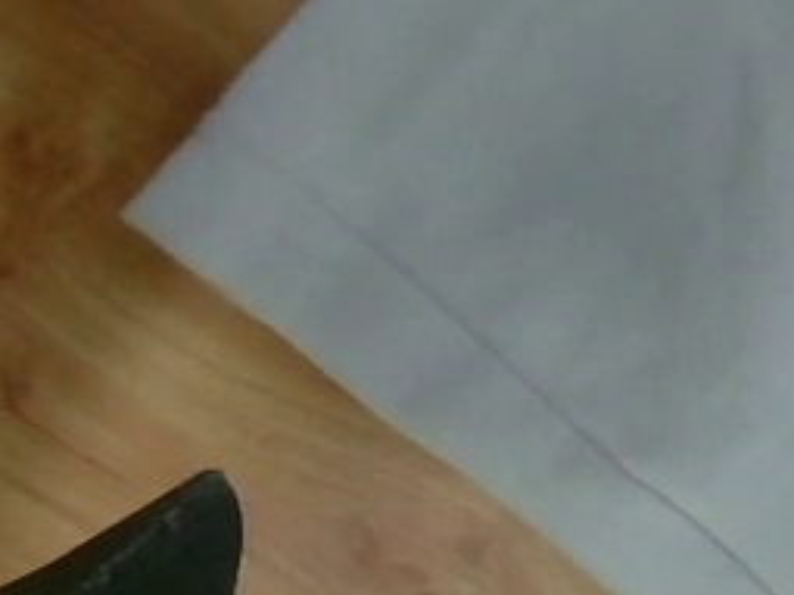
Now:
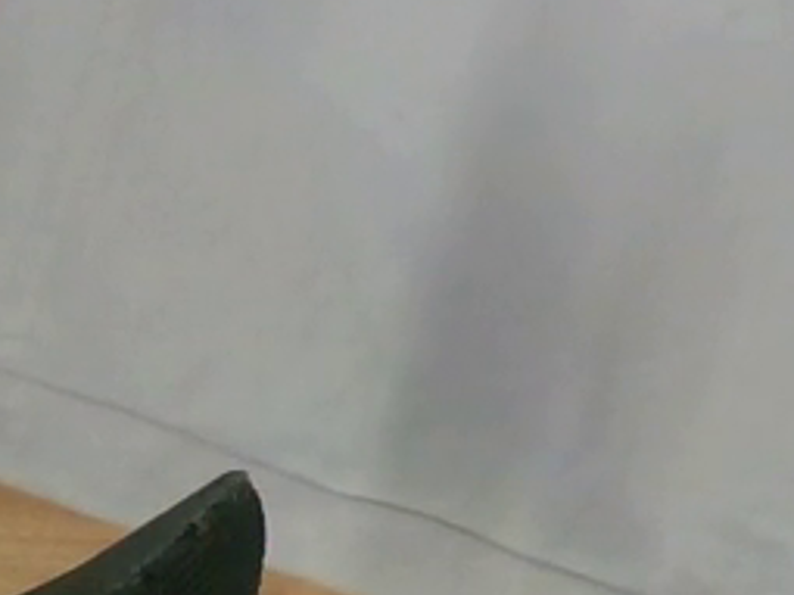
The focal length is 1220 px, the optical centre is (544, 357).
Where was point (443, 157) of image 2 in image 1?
out of view
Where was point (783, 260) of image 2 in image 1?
out of view
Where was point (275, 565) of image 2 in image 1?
[514, 511]
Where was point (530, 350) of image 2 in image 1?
out of view
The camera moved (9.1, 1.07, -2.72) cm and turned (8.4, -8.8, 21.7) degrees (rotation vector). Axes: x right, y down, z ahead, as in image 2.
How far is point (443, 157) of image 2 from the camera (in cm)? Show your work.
In image 1: out of view, so can't triangulate
Depth by eye ≈ 22.1 cm
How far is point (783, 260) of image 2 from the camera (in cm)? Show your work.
In image 1: out of view, so can't triangulate
Depth by eye ≈ 22.6 cm
